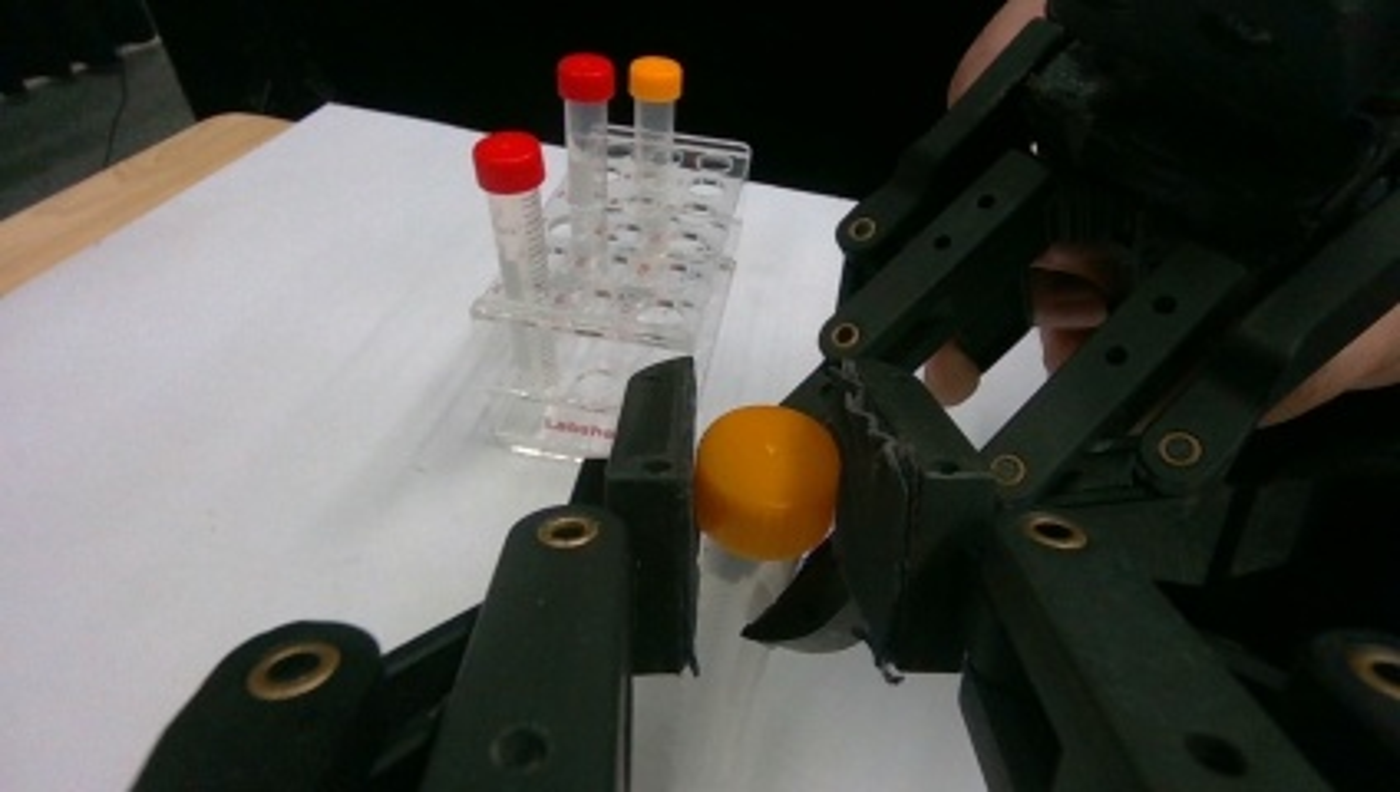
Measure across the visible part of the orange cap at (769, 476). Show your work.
True size ~ 2.0 cm
Opposite edges: (769, 407), (769, 559)
Apparent size = 559 - 407 = 152 px
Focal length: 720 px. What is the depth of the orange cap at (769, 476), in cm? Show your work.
Depth = focal length * true size / apparent size = 720 * 2.0 / 152 = 9.5 cm
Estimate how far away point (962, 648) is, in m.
0.08
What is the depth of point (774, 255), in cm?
41.2
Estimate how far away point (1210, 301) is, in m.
0.10
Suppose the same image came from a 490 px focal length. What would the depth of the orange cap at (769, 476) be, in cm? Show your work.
Depth = focal length * true size / apparent size = 490 * 2.0 / 152 = 6.4 cm
